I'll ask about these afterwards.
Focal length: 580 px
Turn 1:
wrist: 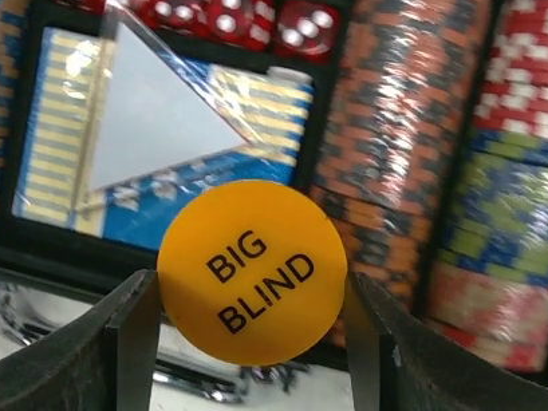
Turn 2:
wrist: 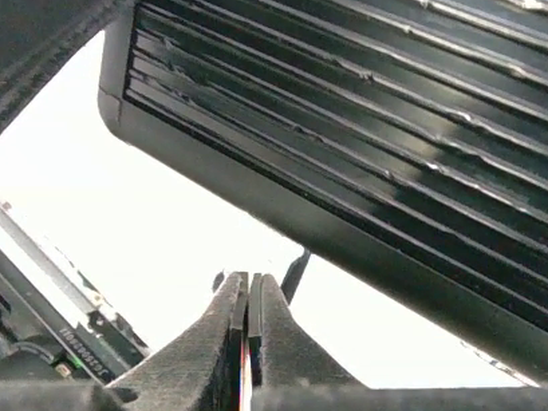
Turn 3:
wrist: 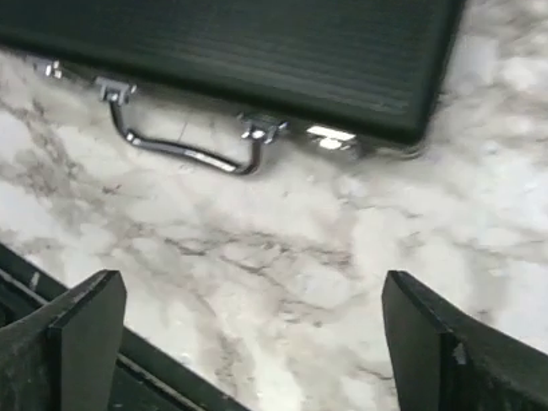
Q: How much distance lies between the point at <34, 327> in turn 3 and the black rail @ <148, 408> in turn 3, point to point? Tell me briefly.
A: 31 cm or so.
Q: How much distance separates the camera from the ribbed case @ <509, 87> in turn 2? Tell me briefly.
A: The ribbed case @ <509, 87> in turn 2 sits about 9 cm away.
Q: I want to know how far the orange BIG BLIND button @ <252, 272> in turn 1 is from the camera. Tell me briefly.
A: I'd estimate 15 cm.
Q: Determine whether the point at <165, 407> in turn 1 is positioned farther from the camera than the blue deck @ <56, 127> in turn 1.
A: yes
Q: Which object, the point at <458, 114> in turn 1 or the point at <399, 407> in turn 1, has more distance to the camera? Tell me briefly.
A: The point at <458, 114> in turn 1 is the more distant one.
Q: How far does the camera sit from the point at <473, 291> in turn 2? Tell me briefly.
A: Approximately 11 cm.
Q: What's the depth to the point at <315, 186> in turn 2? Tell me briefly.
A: Estimated at 12 cm.
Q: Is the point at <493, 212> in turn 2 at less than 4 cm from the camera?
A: no
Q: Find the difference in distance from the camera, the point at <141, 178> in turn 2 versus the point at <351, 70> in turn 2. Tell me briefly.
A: 13 cm more distance.
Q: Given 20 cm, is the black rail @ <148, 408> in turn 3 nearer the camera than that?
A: no
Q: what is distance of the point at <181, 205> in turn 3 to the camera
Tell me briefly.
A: It's 39 cm away.
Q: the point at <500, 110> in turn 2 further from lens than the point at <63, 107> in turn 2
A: no
